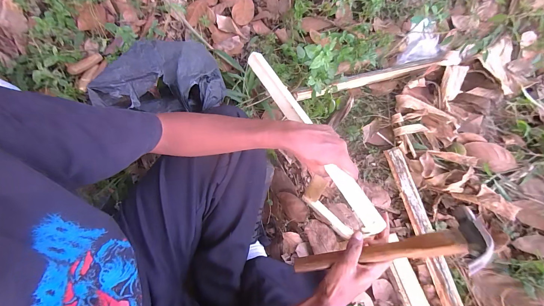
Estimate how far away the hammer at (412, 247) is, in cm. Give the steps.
Edges: (294, 258), (491, 261)
True size across the view ≈ 29.7 cm
Size in the image = √((491 - 294)² + (261 - 258)²) = 197 px
Focal length ≈ 250 px
Depth = focal length × true size / size in the image = 250 × 29.7 / 197 = 37.7 cm
